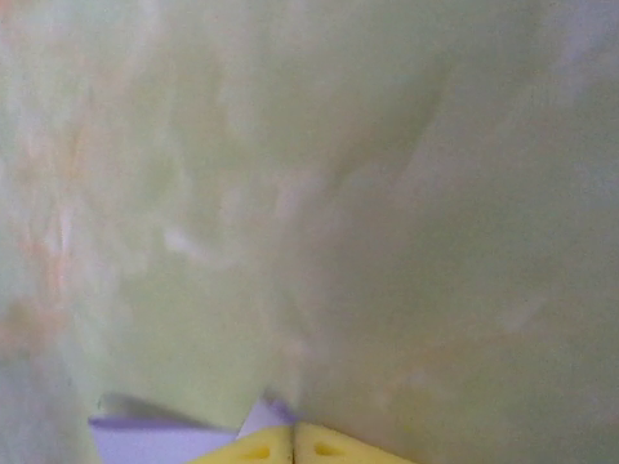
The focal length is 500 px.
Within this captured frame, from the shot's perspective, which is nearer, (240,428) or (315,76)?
(315,76)

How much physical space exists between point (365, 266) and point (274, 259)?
19 mm

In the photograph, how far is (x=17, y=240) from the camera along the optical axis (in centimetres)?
15.4

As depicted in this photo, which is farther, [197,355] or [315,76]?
[197,355]

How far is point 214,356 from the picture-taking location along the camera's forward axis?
0.105 m

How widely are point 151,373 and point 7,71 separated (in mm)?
91

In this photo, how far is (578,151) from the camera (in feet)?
0.186

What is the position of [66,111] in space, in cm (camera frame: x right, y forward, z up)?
(-5.9, 11.9, 2.9)

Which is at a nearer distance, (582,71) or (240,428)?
(582,71)

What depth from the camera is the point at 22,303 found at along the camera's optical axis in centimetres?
16.4

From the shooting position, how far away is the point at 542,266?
0.062m

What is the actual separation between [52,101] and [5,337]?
0.352 feet

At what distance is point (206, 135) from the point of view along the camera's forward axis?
0.300ft

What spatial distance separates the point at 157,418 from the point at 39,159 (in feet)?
0.251

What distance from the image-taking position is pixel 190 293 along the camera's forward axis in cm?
10.5

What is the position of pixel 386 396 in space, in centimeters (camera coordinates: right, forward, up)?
(1.2, 8.0, -2.6)

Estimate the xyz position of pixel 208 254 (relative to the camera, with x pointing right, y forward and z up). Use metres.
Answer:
(-0.020, 0.099, -0.005)

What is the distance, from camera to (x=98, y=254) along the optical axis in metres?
0.125

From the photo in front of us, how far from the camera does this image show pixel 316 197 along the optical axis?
3.13 inches

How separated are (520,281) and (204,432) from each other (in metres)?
0.080

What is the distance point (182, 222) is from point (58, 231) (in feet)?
0.182

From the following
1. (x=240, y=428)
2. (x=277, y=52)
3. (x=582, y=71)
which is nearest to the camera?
(x=582, y=71)

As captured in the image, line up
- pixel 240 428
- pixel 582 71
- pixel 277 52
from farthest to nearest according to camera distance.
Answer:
pixel 240 428 > pixel 277 52 > pixel 582 71
